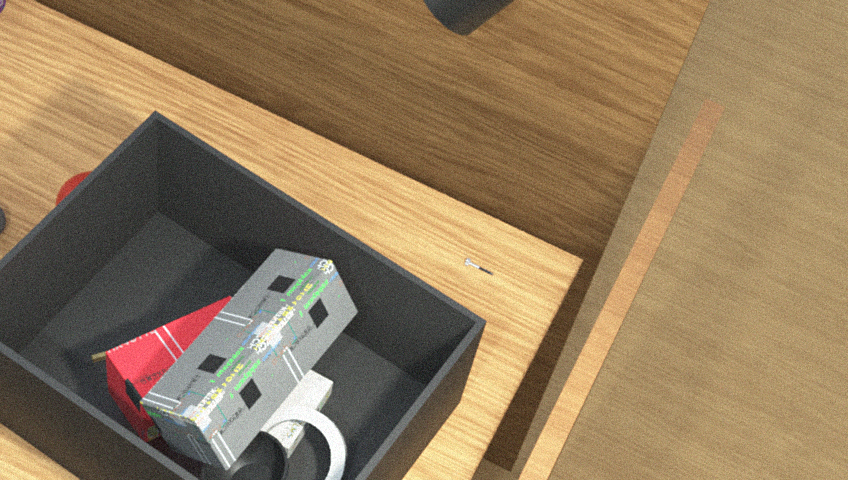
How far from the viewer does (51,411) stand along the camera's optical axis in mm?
1430

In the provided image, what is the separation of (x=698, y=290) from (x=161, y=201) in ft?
4.298

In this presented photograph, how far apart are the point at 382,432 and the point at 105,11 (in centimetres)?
76.8

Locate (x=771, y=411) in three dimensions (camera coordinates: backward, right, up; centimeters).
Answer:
(-261.7, 58.6, -28.9)

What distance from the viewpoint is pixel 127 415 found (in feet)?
4.976

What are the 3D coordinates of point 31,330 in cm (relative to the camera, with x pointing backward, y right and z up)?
(-157.9, -39.9, -9.2)

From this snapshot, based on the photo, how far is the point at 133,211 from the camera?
5.379 ft

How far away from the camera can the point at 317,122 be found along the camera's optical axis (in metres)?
2.013

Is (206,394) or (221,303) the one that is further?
(221,303)

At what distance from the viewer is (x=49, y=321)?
1.606m

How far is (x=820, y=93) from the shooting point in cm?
302.5

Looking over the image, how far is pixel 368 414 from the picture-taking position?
1597mm

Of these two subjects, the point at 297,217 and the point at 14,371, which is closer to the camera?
the point at 14,371

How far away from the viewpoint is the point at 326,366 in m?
1.621

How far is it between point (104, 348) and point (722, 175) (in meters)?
1.574

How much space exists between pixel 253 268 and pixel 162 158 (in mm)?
154

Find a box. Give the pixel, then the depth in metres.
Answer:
(250, 358), 1.405 metres

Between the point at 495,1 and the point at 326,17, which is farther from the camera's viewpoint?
the point at 326,17
